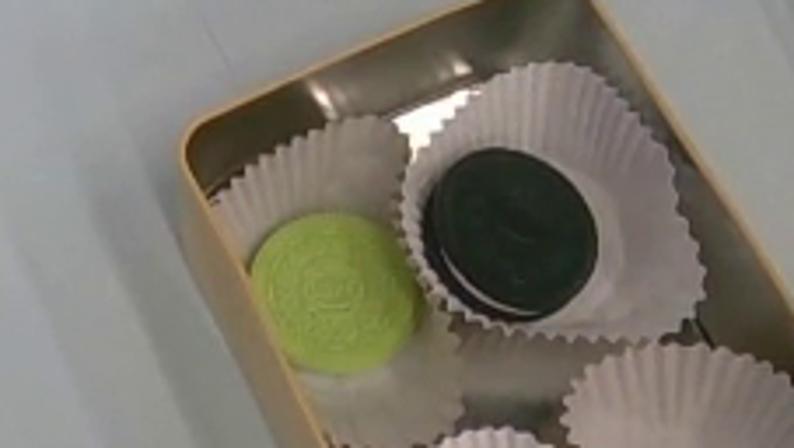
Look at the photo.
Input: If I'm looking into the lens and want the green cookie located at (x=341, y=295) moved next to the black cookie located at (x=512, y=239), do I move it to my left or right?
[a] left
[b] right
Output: [a]
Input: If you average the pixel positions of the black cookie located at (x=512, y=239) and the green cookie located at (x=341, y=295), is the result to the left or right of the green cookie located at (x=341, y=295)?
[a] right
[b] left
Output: [a]
